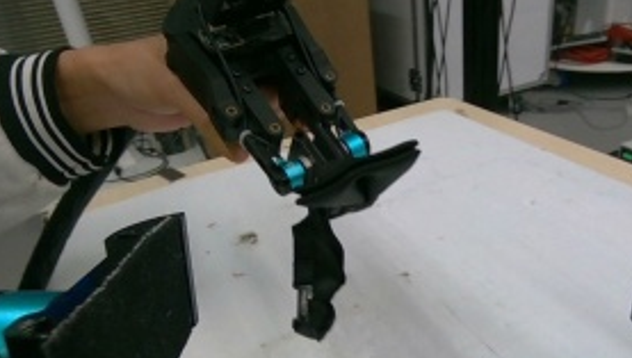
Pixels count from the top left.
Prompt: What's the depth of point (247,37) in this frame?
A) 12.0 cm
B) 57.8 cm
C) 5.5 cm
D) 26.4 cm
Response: D

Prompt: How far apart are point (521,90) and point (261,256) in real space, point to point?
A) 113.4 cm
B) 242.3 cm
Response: B

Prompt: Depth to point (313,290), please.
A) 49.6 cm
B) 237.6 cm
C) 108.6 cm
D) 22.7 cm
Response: D

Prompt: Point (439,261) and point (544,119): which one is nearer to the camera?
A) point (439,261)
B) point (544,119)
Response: A

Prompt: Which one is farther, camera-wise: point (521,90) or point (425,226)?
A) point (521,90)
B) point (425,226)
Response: A

